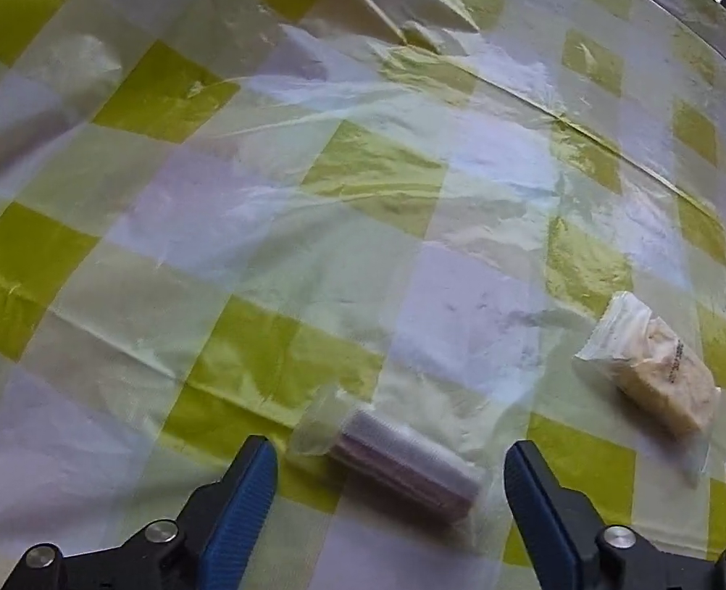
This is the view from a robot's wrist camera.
- Which is further into the scene, the spot at pixel (167, 251) or the wrapped wafer roll seen at (401, 471)?
[A] the wrapped wafer roll seen at (401, 471) [B] the spot at pixel (167, 251)
- B
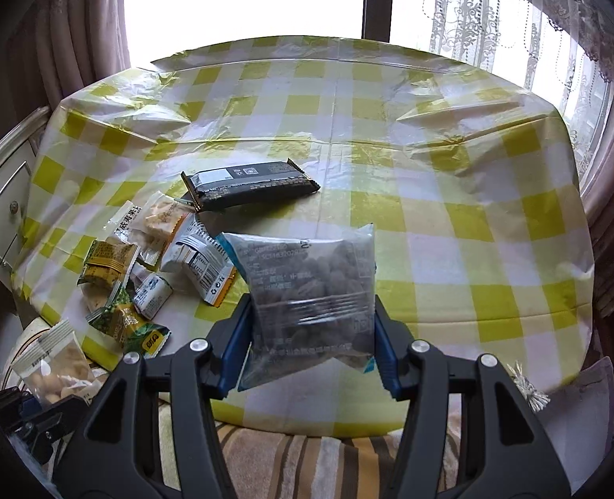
- Which is further into the scene, the small white packet seen at (150, 293) or the green leafy packet seen at (128, 327)?
[A] the green leafy packet [B] the small white packet
- B
